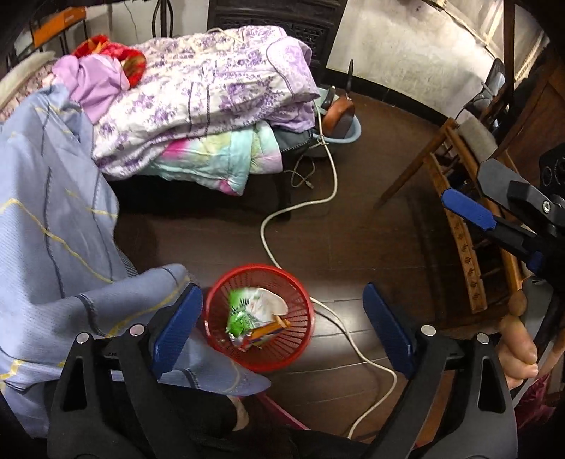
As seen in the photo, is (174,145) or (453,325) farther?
(453,325)

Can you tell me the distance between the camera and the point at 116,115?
1.018 feet

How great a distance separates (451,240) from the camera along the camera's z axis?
802mm

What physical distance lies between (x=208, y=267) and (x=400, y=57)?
1.589 metres

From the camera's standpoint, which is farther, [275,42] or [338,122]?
[338,122]

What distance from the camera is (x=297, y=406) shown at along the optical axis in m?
0.445

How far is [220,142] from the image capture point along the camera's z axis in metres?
0.375

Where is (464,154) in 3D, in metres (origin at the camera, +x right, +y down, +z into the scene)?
(0.490, -0.193, 0.413)

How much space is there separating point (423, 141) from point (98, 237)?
1.635 m

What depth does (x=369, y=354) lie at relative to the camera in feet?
1.771

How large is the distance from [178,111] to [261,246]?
0.432 meters

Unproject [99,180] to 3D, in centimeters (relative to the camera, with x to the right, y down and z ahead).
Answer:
(-36.9, -9.1, 31.2)

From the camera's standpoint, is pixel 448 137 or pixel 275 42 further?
pixel 448 137

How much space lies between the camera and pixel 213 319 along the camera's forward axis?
0.391m

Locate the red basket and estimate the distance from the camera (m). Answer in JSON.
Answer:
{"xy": [304, 339], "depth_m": 0.377}

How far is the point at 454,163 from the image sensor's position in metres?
0.517

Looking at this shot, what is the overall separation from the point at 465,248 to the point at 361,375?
1.545ft

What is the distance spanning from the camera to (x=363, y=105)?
3.808 ft
